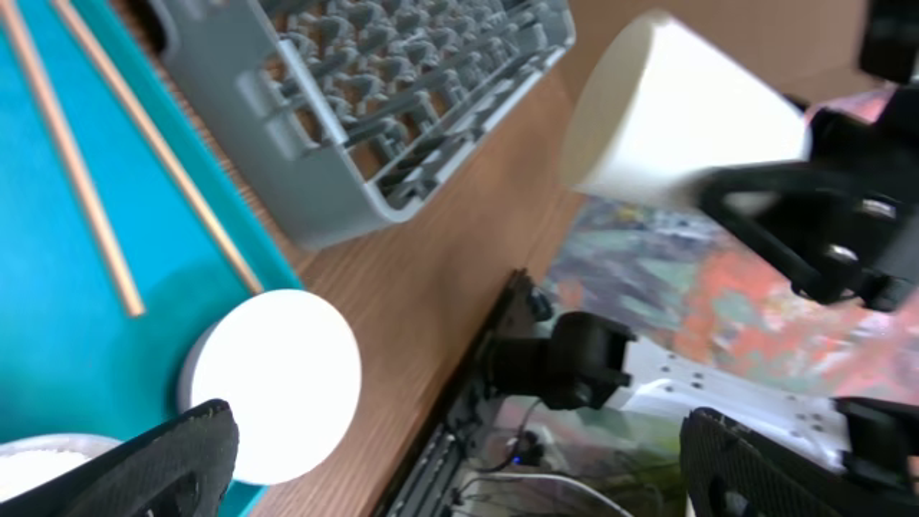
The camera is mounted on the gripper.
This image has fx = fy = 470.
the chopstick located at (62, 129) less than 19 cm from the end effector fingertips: nope
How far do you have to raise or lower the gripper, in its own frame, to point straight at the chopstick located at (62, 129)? 2.5 cm up
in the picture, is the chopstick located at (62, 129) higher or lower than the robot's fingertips higher
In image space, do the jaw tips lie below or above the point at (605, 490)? above
